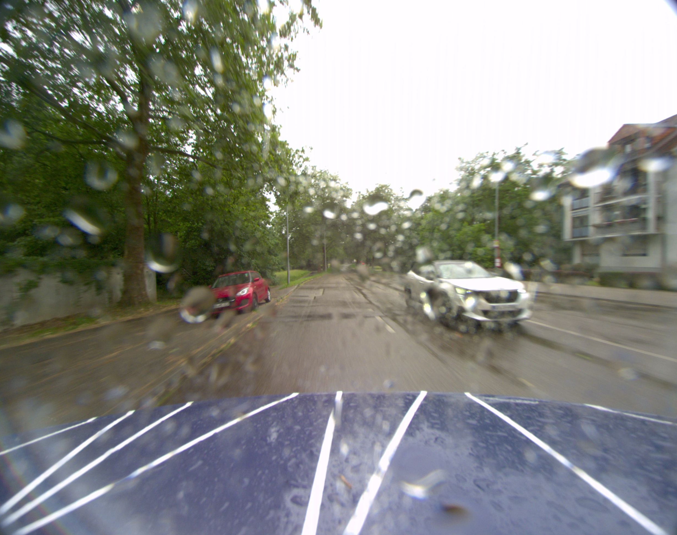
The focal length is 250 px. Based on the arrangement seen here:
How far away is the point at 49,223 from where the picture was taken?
1461 centimetres

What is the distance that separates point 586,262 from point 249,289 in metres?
28.3

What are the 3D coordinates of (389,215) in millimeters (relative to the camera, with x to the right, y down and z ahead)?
(9880, -9994, 47940)

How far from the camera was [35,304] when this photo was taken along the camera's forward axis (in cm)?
814

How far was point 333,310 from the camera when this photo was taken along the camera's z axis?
338 inches

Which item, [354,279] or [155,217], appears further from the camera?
[354,279]

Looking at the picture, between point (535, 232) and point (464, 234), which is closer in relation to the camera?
point (464, 234)

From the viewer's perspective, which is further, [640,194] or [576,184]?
[576,184]

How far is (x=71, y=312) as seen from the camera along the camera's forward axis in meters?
9.24

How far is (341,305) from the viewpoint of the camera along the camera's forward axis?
9926 millimetres

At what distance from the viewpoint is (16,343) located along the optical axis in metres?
6.54

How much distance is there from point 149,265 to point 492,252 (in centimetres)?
2707

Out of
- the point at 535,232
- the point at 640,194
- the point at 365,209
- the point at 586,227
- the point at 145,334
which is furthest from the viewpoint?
the point at 365,209

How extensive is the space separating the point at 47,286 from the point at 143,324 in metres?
3.33

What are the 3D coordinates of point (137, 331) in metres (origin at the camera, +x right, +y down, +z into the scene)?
(-6.02, 1.91, 7.54)

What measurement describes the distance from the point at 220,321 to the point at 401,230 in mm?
44484

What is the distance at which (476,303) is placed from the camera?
529 cm

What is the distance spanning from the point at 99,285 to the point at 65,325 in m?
2.18

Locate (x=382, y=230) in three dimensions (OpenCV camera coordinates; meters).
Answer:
(8.78, -7.28, 49.14)

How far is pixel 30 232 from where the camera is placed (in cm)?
1553

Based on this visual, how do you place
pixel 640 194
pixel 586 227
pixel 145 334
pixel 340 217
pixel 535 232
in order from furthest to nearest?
pixel 340 217 > pixel 535 232 > pixel 586 227 > pixel 640 194 > pixel 145 334

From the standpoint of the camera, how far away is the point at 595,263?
21201 mm

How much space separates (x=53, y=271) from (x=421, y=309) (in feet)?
40.7
